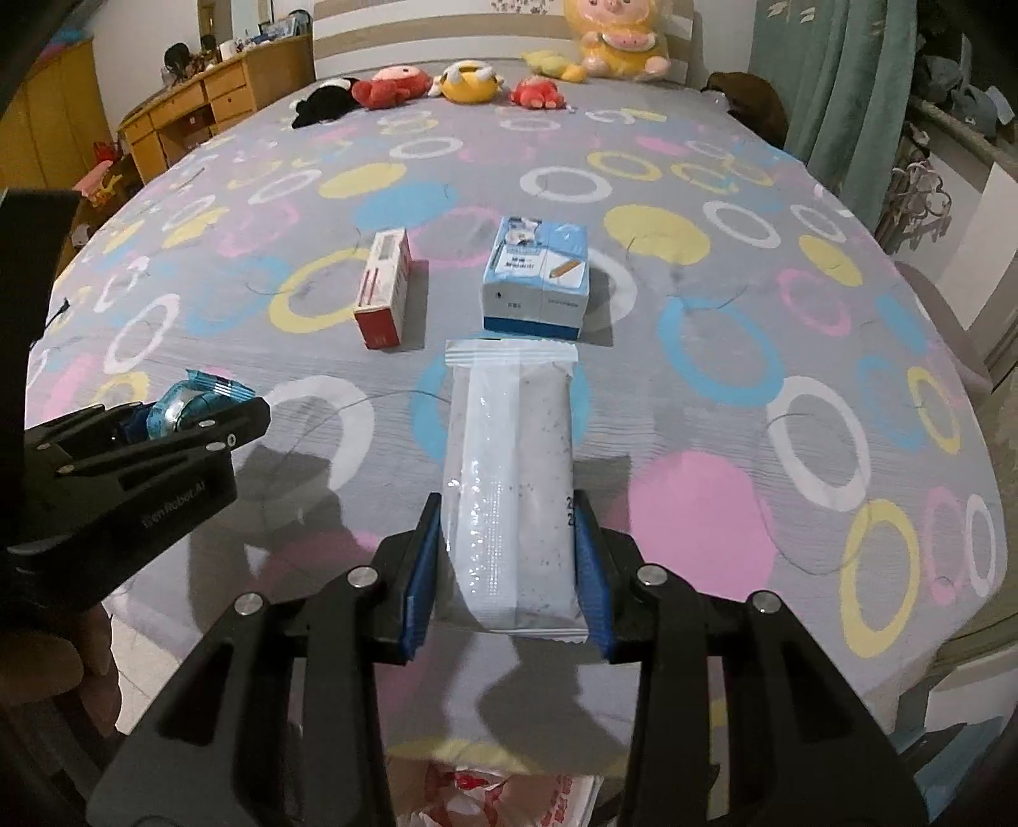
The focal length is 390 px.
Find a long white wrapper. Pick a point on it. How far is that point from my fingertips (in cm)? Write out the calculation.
Where the fingertips would meet: pixel (512, 516), depth ≈ 12.9 cm
Long white wrapper: pixel (507, 567), depth ≈ 9.5 cm
Forward = object depth − fingertip depth = 9.5 − 12.9 = -3.4 cm
Right of the fingertips ≈ -0.2 cm
Down from the fingertips ≈ 0.4 cm
Total distance = √(forward² + right² + down²) = √((-3.4)² + (-0.2)² + 0.4²) = 3.4 cm
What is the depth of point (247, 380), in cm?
22.3
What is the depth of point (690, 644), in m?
0.05
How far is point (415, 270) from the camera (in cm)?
29.0
